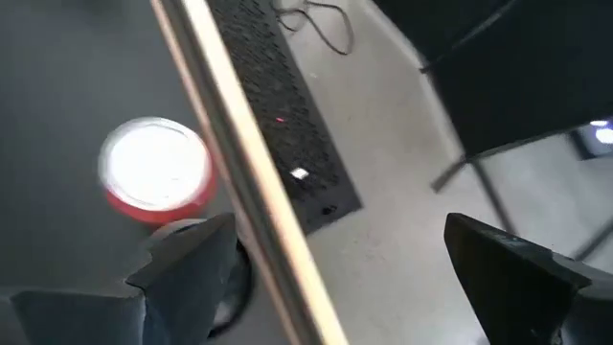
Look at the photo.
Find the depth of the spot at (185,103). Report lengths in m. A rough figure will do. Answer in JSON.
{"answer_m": 0.31}
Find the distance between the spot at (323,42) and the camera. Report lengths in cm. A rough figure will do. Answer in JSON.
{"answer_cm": 144}
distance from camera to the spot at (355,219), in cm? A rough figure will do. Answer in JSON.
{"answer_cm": 130}
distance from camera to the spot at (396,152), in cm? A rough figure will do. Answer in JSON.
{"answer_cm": 145}
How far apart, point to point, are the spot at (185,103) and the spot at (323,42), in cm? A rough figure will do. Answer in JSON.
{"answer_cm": 126}
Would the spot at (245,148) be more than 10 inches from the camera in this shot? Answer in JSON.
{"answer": true}
